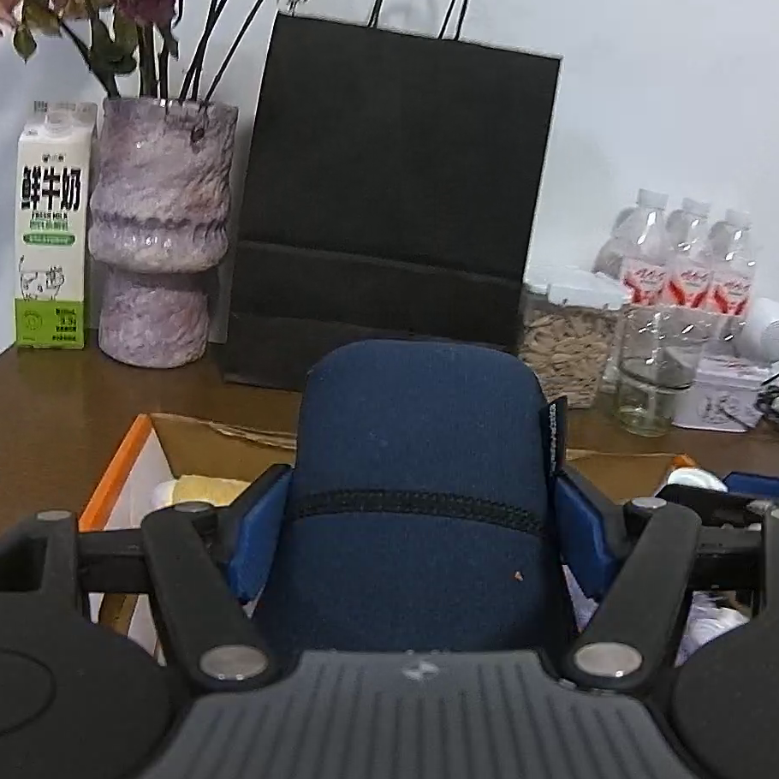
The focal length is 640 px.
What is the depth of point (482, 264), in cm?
56.6
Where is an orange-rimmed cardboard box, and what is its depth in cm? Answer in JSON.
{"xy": [119, 481], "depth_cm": 26.8}
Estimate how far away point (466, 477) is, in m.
0.13
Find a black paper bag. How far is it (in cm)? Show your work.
Location: (393, 206)
Opposite edges: (242, 194), (530, 240)
Apparent size = √((530 − 242)² + (240 − 194)²) = 292 px
True size ≈ 25.5 cm
Distance = focal length × true size / apparent size = 640 × 25.5 / 292 = 55.9 cm
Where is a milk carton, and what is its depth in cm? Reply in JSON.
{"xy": [52, 225], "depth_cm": 51.9}
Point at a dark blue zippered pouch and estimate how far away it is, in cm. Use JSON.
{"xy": [419, 472], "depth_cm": 13.1}
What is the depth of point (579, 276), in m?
0.65
